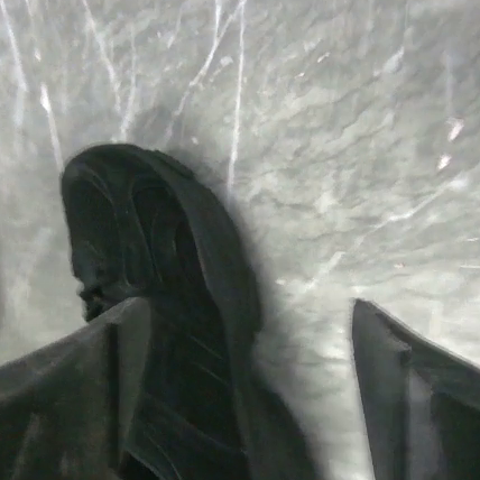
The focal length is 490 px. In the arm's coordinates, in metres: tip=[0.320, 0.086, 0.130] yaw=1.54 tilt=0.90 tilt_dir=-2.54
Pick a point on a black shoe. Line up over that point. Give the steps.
Black shoe: pixel (219, 465)
Spot straight below the gripper: (403, 251)
Offset right in the image ≈ -0.071 m
Offset up in the image ≈ -0.115 m
Image right, in the arm's axes = (cos(yaw), sin(yaw)) = (cos(1.54), sin(1.54)) = (0.031, 1.000)
Image up, in the arm's axes = (-sin(yaw), cos(yaw)) = (-1.000, 0.031)
Move = offset right * image right + offset up * image up = -0.071 * (0.031, 1.000) + (-0.115) * (-1.000, 0.031) = (0.113, -0.075) m
New position = tip + move = (0.320, 0.086) + (0.113, -0.075) = (0.433, 0.011) m
Length of the move = sqrt(0.113^2 + (-0.075)^2) = 0.136 m
Lined up to begin with (within 0.02 m)? 0.136 >= 0.02, so no
